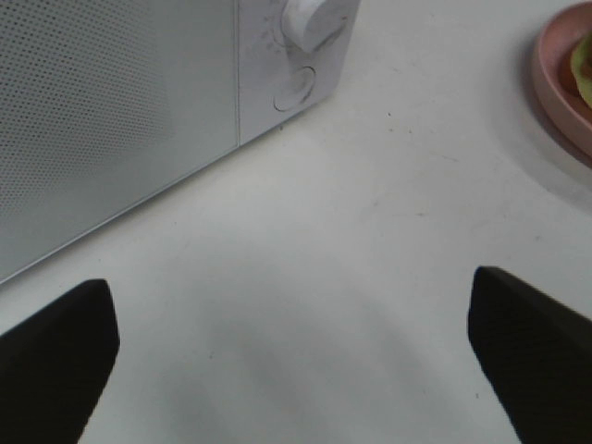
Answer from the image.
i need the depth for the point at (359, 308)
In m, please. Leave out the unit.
0.251
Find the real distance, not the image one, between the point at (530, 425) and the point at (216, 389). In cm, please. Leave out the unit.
17.2
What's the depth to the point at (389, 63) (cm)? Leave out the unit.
35.1
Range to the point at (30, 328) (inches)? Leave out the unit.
3.6
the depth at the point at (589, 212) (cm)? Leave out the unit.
28.8
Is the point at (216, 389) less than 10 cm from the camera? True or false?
false
